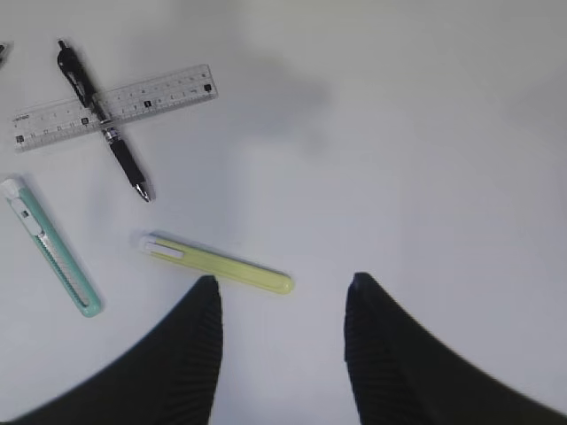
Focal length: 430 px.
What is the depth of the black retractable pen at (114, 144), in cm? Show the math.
Actual span ≈ 14.3 cm
Edges: (59, 45), (145, 200)
Span in pixels = √((145 - 59)² + (200 - 45)²) = 177 px
Depth = focal length × actual span / span in pixels = 430 × 14.3 / 177 = 34.7 cm
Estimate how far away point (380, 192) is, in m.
0.36
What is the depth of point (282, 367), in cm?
36.2
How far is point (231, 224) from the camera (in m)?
0.36
